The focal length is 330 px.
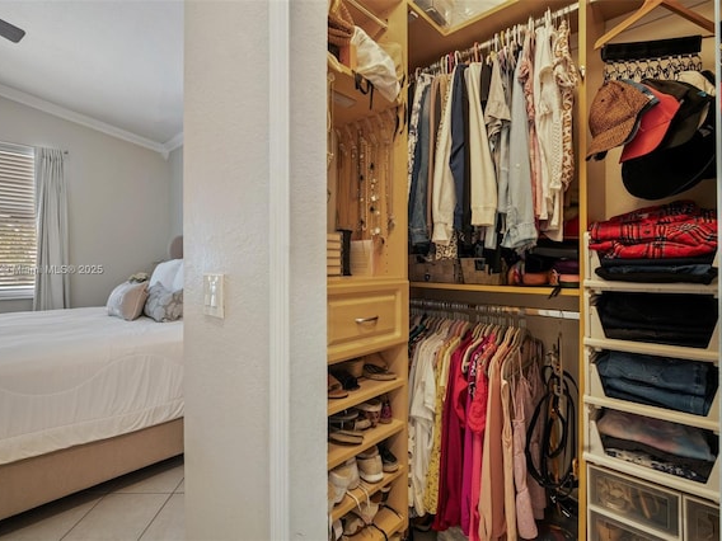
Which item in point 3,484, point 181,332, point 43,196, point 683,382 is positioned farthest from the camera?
point 43,196

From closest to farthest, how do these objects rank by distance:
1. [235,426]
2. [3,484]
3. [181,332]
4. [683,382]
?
[235,426] → [683,382] → [3,484] → [181,332]

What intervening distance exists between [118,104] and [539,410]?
3.91 metres

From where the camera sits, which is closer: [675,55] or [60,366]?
[675,55]

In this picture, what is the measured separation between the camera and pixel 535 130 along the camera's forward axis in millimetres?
1182

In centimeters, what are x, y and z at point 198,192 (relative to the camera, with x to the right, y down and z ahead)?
(-48, -23, 95)

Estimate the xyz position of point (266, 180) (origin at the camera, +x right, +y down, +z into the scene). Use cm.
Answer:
(-20, -18, 67)

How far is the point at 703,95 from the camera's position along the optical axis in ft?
3.08

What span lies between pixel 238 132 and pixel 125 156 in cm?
361

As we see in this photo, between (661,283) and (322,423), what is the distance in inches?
40.2

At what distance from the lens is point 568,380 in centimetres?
142

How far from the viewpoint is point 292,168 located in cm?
67

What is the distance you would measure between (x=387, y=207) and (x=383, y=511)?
1.21 meters

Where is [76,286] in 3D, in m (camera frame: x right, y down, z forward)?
(-2.79, 0.16, 3.12)

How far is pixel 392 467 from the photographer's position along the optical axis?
1265mm

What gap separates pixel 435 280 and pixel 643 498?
1019 mm

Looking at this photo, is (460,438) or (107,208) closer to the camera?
(460,438)

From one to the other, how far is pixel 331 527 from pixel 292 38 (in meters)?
1.31

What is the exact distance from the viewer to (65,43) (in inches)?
85.3

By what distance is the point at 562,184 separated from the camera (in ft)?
3.74

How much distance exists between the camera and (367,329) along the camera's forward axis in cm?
114

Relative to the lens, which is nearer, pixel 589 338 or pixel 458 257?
pixel 589 338

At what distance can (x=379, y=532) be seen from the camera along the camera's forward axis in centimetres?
120
